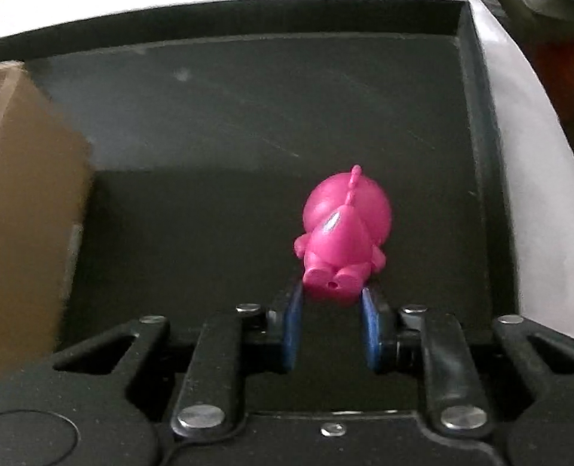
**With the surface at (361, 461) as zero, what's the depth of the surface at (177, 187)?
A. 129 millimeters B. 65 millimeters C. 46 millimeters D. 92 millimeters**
A. 129 millimeters

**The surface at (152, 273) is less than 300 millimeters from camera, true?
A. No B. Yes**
B. Yes

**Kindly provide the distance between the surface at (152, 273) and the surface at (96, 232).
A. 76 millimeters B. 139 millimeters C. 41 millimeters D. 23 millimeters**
C. 41 millimeters

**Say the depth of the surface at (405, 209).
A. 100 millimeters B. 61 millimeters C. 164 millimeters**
C. 164 millimeters

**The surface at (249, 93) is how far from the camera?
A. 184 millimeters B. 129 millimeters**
A. 184 millimeters

